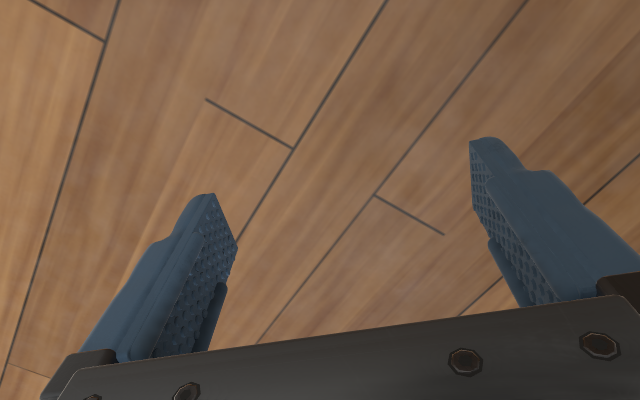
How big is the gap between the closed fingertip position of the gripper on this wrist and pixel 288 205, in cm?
48.0

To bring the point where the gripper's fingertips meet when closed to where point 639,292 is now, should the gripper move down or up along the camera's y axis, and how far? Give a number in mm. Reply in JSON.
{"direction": "down", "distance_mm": 16}

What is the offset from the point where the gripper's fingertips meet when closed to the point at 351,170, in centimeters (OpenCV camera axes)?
(3.8, -4.4, 44.2)

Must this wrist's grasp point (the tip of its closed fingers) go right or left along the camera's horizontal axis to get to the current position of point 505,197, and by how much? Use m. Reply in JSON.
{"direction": "right", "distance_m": 0.041}

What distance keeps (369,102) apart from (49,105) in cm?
44.8

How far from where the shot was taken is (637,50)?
0.498 meters

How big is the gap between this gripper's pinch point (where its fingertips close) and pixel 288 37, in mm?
410

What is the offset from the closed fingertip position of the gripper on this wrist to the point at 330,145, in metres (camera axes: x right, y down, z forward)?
(0.006, -0.078, 0.423)

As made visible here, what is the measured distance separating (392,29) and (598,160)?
35.5 cm

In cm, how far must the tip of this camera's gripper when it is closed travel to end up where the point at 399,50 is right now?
41.3

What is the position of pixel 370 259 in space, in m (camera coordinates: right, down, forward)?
(0.086, 0.101, 0.678)

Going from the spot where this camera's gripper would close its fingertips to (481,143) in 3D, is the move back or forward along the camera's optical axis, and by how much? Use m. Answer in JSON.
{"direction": "back", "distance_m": 0.019}

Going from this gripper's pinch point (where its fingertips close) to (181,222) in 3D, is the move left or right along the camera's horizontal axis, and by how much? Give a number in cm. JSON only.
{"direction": "left", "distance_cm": 5.6}

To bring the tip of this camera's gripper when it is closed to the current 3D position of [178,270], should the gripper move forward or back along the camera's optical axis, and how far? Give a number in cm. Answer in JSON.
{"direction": "back", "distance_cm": 3.9}

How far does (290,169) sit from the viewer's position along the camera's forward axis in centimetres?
59.8

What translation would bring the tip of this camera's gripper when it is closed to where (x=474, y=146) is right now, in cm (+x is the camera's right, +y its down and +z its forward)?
(4.3, -1.8, -1.9)

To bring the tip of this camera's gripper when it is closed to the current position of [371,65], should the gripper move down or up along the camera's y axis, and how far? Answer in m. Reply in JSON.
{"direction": "up", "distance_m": 0.174}

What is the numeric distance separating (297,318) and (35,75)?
1.849 ft

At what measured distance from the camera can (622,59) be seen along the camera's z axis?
50.4 cm

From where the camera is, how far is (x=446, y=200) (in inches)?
24.21
